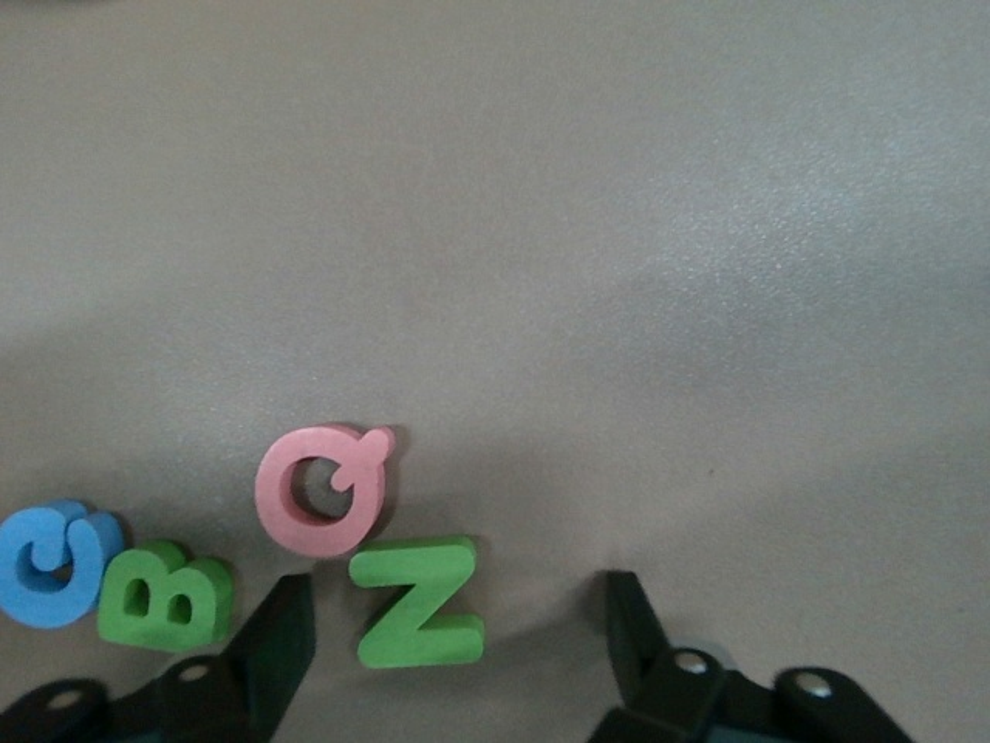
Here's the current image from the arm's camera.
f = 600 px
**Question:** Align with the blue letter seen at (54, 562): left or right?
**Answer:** left

